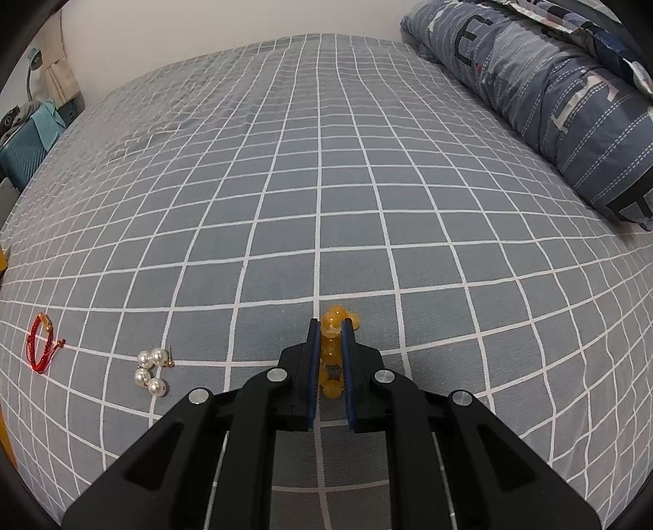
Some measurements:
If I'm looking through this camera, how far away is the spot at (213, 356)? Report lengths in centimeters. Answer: Around 12.5 centimeters.
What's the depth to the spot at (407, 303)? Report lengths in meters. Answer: Maybe 0.147 meters.
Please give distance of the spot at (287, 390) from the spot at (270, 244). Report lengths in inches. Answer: About 4.6 inches.
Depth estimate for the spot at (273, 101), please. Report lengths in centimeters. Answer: Around 36.7 centimeters.
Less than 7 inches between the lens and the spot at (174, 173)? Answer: no
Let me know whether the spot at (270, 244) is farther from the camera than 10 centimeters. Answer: yes
